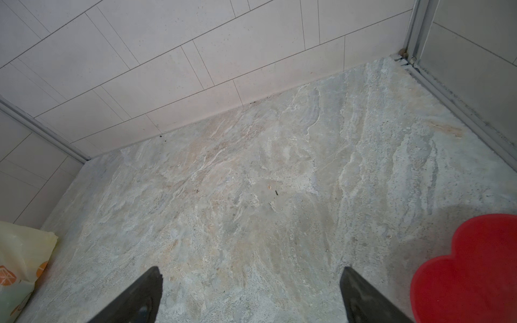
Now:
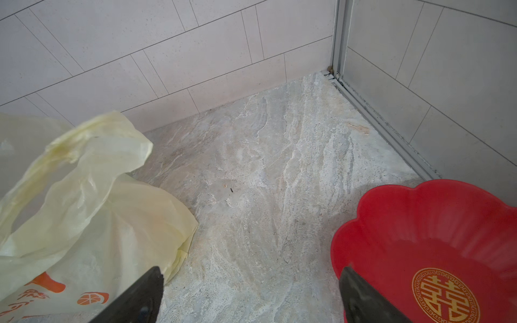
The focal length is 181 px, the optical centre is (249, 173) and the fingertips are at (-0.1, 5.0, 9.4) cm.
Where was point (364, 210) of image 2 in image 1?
[464, 245]
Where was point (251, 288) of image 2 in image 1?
[297, 309]
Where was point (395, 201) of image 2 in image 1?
[511, 239]
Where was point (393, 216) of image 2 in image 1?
[507, 259]
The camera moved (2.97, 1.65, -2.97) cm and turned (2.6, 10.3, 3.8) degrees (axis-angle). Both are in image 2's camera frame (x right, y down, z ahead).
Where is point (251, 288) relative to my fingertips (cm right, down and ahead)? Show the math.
Same point in image 1: (297, 309)
Lens distortion: small
With the camera's turn undone = (297, 309) rotated by (-2.6, -10.3, -3.8) degrees = (274, 315)
Disparity in y = 315 − 288 = 27 px
Pixels from centre = 315 − 173 = 142 px
Depth = (focal length × move down − pixels from centre × move ahead) ÷ disparity = (181 × 1.65 − 142 × (-2.97)) ÷ 27 = (298.65 − (-421.74)) ÷ 27 = 720.39 ÷ 27 = 26.7 cm
Right of the camera ≈ 0.3 cm
Down from the camera ≈ 15.8 cm
Offset = (right, down, depth) − fingertips = (0.3, 15.8, 26.7) − (-0.1, 5.0, 9.4) = (0.4, 10.8, 17.3) cm
Is that point where the fingertips would close? no
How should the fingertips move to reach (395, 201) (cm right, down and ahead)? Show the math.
Same point in image 1: (511, 239)
Lens distortion: small
With the camera's turn undone = (511, 239) rotated by (-2.6, -10.3, -3.8) degrees = (436, 221)
Disparity in x = 436 − 395 = 41 px
Pixels from centre = 436 − 249 = 187 px
Depth = (focal length × move right − pixels from centre × move ahead) ÷ disparity = (181 × 2.97 − 187 × (-2.97)) ÷ 41 = (537.57 − (-555.39)) ÷ 41 = 1092.96 ÷ 41 = 26.7 cm
Right of the camera ≈ 21.5 cm
Down from the camera ≈ 3.8 cm
Offset = (right, down, depth) − fingertips = (21.5, 3.8, 26.7) − (-0.1, 5.0, 9.4) = (21.6, -1.2, 17.3) cm
Is that point where the fingertips would close? no
